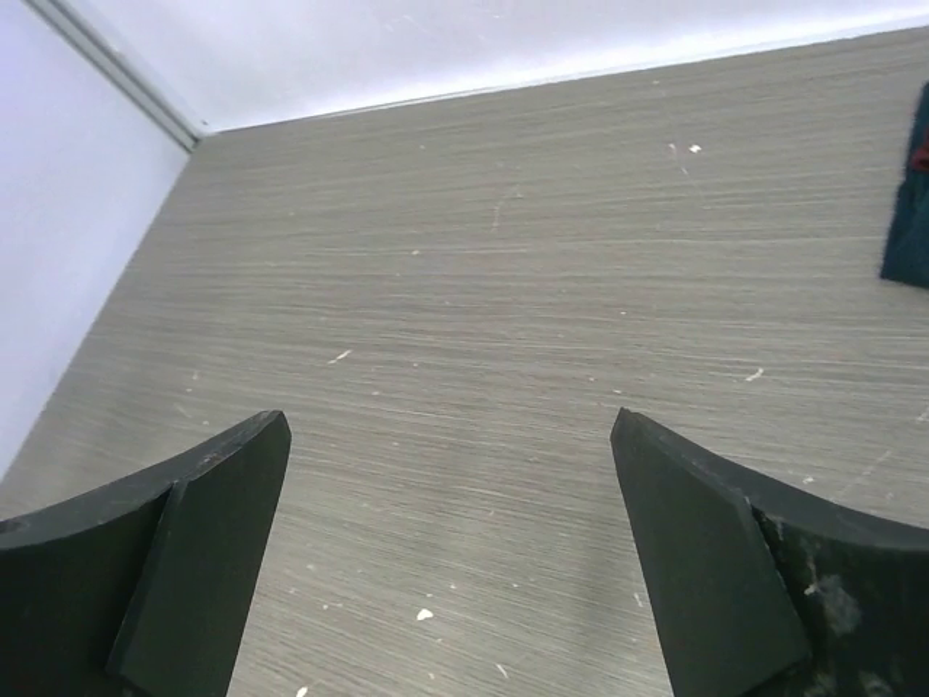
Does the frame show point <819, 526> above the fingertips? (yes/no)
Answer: No.
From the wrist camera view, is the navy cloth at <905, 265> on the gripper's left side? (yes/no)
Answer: No
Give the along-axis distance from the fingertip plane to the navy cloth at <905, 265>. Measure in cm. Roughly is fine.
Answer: Still 18 centimeters.
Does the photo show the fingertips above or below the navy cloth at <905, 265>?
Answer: In the photo, the fingertips are below the navy cloth at <905, 265>.
